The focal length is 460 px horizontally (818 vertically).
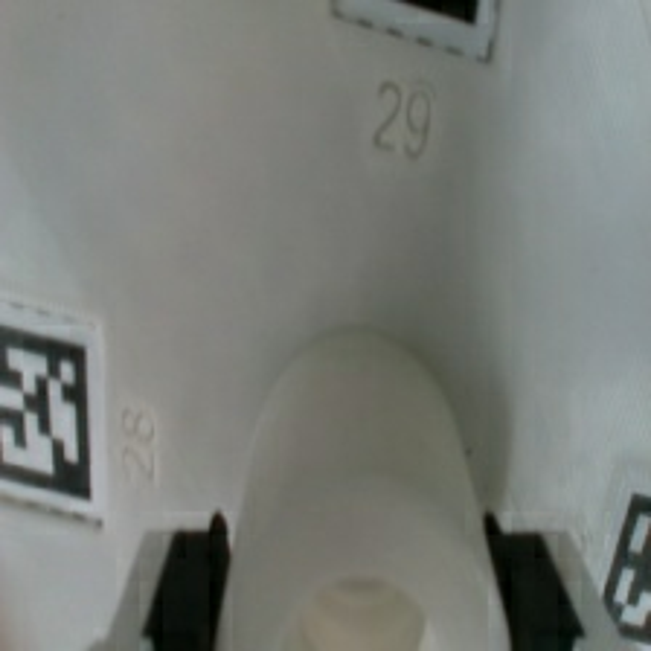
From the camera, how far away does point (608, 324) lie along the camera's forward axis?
0.123m

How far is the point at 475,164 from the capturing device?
0.377ft

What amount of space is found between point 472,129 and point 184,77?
2.82 inches

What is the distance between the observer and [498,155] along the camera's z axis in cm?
11.4

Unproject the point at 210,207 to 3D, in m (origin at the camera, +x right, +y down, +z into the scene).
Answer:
(-0.031, -0.017, 0.120)

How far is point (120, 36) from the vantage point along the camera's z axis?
0.112 meters

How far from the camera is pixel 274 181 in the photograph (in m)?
0.118

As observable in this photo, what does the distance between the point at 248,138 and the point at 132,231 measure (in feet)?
0.115

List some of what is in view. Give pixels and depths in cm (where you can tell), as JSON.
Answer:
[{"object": "disc", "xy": [204, 204], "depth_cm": 12.1}, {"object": "raised rounded white hub", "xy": [364, 480]}]

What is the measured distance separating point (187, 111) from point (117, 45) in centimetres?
1.8

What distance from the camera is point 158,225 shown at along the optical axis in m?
0.124

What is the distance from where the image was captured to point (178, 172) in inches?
4.74

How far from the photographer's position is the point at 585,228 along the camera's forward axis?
11.7 cm

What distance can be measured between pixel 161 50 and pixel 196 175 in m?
0.019

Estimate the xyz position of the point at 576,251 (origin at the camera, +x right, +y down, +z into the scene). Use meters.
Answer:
(0.064, -0.010, 0.119)
